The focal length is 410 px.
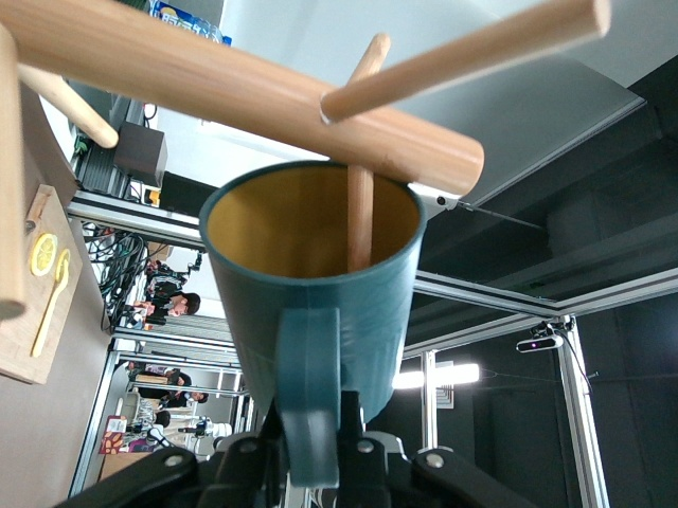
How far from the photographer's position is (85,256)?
0.91m

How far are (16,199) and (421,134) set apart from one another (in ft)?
0.40

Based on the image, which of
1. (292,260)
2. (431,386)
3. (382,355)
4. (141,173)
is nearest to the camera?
(382,355)

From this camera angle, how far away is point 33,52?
0.11 m

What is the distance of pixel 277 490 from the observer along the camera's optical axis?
12.8 centimetres

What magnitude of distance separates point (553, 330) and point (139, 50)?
3.735 ft

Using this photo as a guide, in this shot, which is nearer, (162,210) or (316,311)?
(316,311)

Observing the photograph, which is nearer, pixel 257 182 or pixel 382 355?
pixel 382 355

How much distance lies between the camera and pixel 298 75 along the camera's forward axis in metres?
0.13

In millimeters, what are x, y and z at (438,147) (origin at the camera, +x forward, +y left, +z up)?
(155, -36, 42)

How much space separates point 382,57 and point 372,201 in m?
0.06

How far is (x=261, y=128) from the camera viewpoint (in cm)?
13.6

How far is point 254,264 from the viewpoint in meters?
0.17

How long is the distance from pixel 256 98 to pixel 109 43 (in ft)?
0.14

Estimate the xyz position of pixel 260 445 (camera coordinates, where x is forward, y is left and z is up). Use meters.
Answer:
(0.118, 0.024, -0.054)

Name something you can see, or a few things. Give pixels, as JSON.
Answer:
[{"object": "cup", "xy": [307, 275]}]

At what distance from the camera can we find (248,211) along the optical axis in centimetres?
15.9

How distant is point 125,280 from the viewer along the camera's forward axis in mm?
1497
